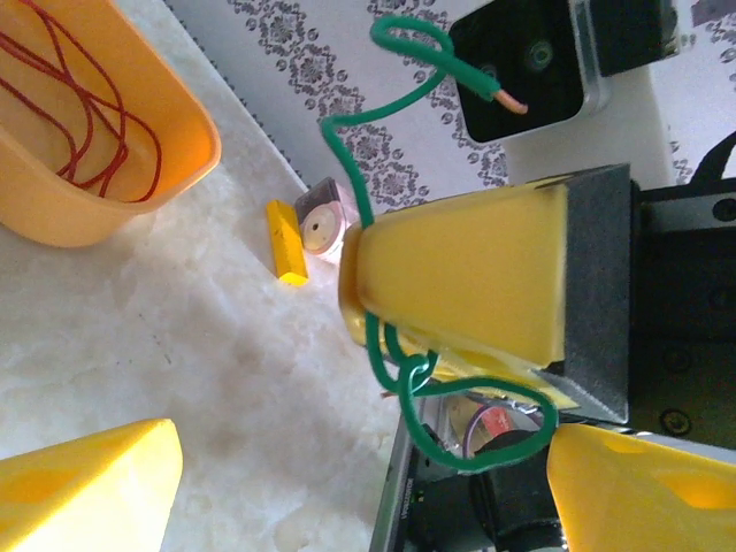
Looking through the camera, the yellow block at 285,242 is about 44.1 centimeters away.
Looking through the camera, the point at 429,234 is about 8.1 centimeters away.
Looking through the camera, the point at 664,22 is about 12.4 centimeters away.
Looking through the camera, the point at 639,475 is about 6.9 centimeters away.
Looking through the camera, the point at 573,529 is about 8.5 centimeters away.
